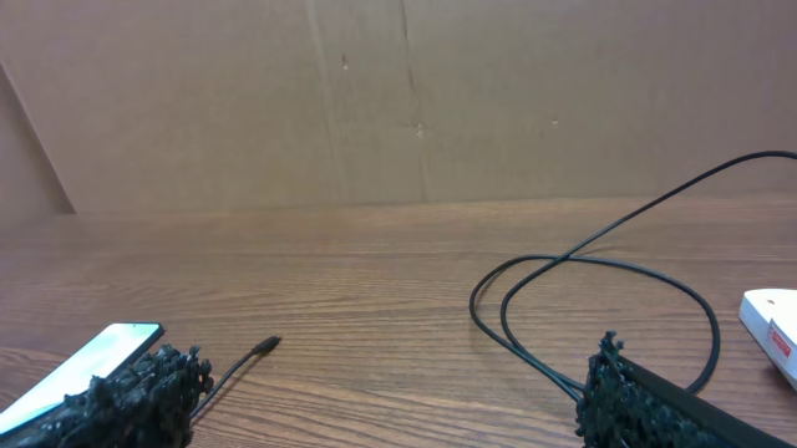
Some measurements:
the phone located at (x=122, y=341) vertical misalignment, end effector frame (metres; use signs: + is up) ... -0.220
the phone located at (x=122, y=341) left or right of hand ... left
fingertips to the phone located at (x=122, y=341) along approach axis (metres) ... 0.260
